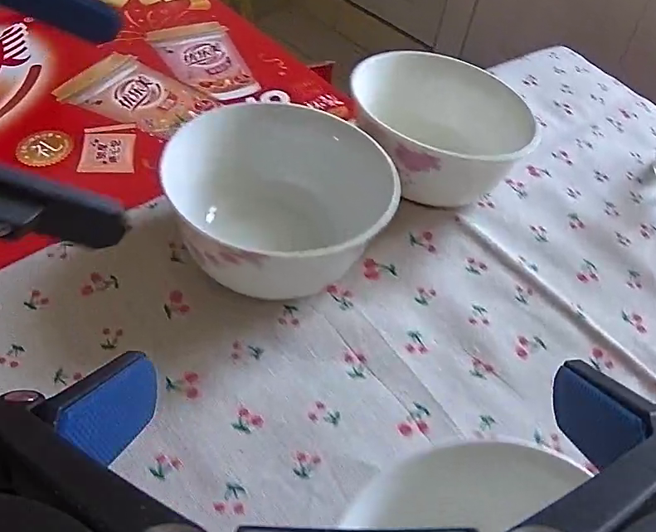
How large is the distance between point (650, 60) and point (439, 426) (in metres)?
1.09

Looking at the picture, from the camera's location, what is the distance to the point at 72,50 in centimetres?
46.5

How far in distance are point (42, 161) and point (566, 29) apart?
1128 millimetres

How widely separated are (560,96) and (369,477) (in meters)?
0.37

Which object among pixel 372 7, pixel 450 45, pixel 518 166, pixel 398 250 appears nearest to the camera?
pixel 398 250

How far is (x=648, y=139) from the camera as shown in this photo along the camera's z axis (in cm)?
45.7

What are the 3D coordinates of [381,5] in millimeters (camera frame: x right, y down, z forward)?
(136, -675, 1501)

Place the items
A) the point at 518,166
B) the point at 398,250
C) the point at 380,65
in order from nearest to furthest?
1. the point at 398,250
2. the point at 380,65
3. the point at 518,166

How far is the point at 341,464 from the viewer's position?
0.24 meters

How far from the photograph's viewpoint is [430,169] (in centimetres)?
31.3

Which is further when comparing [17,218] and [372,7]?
[372,7]

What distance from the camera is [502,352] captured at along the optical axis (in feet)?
0.96

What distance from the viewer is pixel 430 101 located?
378 mm

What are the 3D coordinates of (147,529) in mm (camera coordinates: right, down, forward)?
(-20, 29, 61)

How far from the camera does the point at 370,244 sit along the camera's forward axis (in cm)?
32.9

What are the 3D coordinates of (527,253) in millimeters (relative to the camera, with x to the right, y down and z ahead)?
(114, -6, 341)

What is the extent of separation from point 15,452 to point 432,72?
0.35m

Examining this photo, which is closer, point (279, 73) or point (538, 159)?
point (538, 159)

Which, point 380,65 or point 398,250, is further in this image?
point 380,65

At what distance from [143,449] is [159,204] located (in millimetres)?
142

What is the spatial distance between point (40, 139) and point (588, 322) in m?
0.36

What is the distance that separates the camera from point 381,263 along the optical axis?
0.32m

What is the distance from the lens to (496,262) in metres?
0.33
